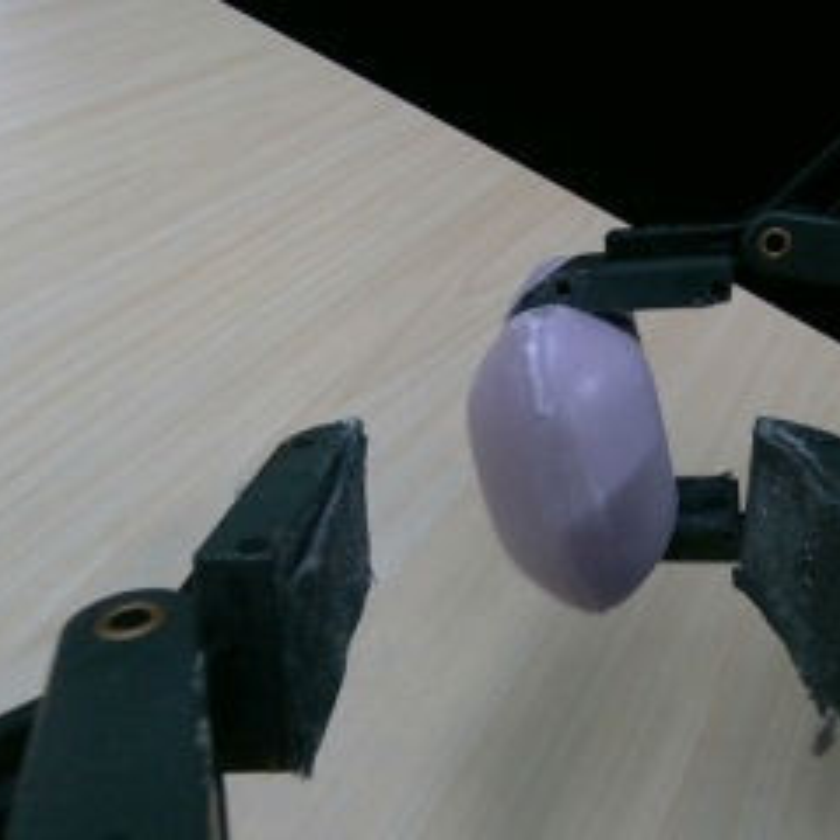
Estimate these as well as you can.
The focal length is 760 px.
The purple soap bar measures 31 mm across.
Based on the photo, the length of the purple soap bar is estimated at 51 mm.
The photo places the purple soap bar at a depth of 116 mm.
